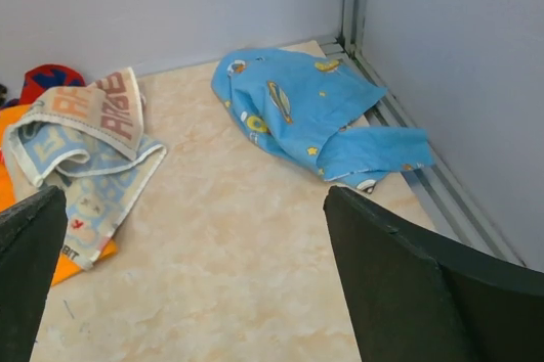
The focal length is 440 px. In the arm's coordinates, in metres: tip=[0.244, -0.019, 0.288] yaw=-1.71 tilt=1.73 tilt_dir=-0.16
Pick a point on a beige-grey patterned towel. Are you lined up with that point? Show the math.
Beige-grey patterned towel: pixel (84, 151)
Spot straight below the gripper: below the image
Gap right in the image ≈ -0.163 m
Gap up in the image ≈ 0.252 m
Image right, in the arm's axes = (cos(yaw), sin(yaw)) = (cos(-1.71), sin(-1.71)) = (-0.139, -0.990)
Image up, in the arm's axes = (-sin(yaw), cos(yaw)) = (0.990, -0.139)
Move = gap right · image right + gap up · image up = -0.163 · (-0.139, -0.990) + 0.252 · (0.990, -0.139) = (0.272, 0.126) m
Target = tip + move = (0.244, -0.019) + (0.272, 0.126) = (0.516, 0.107) m
Distance to move = √(0.272² + 0.126²) = 0.300 m
Lined up (within 0.02 m)? 0.300 ≥ 0.02, so no
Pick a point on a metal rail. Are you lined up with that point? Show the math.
Metal rail: pixel (431, 182)
Spot straight below the gripper: below the image
Gap right in the image ≈ 0.210 m
Gap up in the image ≈ 0.235 m
Image right, in the arm's axes = (cos(yaw), sin(yaw)) = (cos(-1.71), sin(-1.71)) = (-0.139, -0.990)
Image up, in the arm's axes = (-sin(yaw), cos(yaw)) = (0.990, -0.139)
Move = gap right · image right + gap up · image up = 0.210 · (-0.139, -0.990) + 0.235 · (0.990, -0.139) = (0.203, -0.241) m
Target = tip + move = (0.244, -0.019) + (0.203, -0.241) = (0.447, -0.260) m
Distance to move = √(0.203² + (-0.241)²) = 0.315 m
Lined up (within 0.02 m)? 0.315 ≥ 0.02, so no
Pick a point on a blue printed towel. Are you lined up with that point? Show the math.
Blue printed towel: pixel (298, 104)
Spot straight below the gripper: below the image
Gap right in the image ≈ 0.082 m
Gap up in the image ≈ 0.348 m
Image right, in the arm's axes = (cos(yaw), sin(yaw)) = (cos(-1.71), sin(-1.71)) = (-0.139, -0.990)
Image up, in the arm's axes = (-sin(yaw), cos(yaw)) = (0.990, -0.139)
Move = gap right · image right + gap up · image up = 0.082 · (-0.139, -0.990) + 0.348 · (0.990, -0.139) = (0.333, -0.130) m
Target = tip + move = (0.244, -0.019) + (0.333, -0.130) = (0.577, -0.149) m
Distance to move = √(0.333² + (-0.130)²) = 0.357 m
Lined up (within 0.02 m)? 0.357 ≥ 0.02, so no
